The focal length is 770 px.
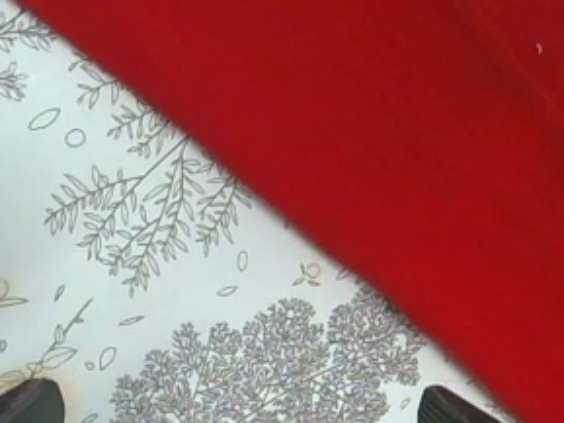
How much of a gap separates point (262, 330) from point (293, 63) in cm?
9.6

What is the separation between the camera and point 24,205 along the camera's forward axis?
0.24 metres

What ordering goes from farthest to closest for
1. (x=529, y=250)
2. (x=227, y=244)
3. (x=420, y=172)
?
(x=529, y=250) > (x=420, y=172) > (x=227, y=244)

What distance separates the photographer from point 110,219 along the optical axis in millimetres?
256

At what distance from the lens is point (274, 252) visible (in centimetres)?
28.4

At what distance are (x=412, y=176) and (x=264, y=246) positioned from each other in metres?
0.07

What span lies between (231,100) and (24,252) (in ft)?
0.28

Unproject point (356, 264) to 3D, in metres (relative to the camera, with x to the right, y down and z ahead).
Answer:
(0.028, 0.021, 0.296)

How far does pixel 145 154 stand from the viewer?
0.26 meters

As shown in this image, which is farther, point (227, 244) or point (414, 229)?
point (414, 229)

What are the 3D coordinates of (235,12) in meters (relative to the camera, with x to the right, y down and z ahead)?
(-0.016, -0.067, 0.268)

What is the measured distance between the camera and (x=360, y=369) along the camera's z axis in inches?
11.88

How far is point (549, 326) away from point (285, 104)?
15.9 centimetres

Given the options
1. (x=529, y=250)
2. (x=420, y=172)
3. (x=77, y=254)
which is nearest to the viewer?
(x=77, y=254)

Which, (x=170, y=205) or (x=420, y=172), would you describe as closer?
(x=170, y=205)

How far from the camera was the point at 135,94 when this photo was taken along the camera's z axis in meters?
0.26

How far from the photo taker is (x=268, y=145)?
10.86 inches

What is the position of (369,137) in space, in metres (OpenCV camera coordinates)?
(0.032, -0.027, 0.293)

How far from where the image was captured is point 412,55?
0.30 meters

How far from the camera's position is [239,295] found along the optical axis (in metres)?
0.28

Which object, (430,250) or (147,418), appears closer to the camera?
(147,418)

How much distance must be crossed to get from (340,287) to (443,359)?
0.06 meters

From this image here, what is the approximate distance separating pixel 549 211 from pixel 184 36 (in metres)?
0.17
